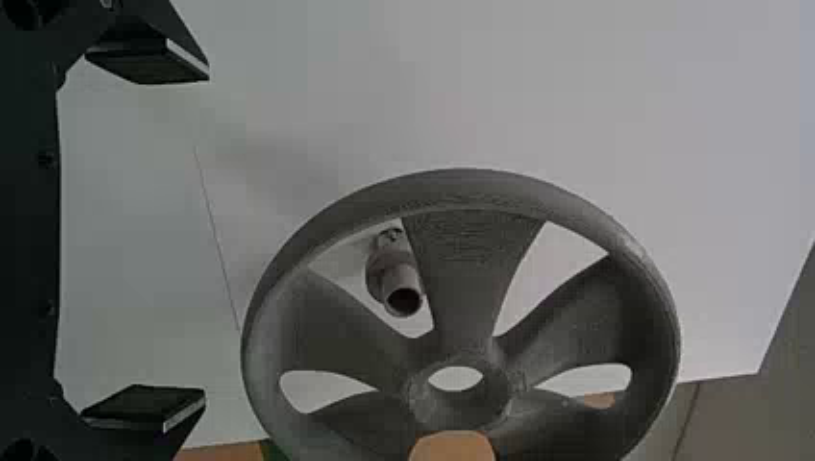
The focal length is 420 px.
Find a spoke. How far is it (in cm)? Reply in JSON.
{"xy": [370, 417], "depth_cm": 32.1}
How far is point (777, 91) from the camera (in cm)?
47.0
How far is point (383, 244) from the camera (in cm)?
44.5
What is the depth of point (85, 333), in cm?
49.0
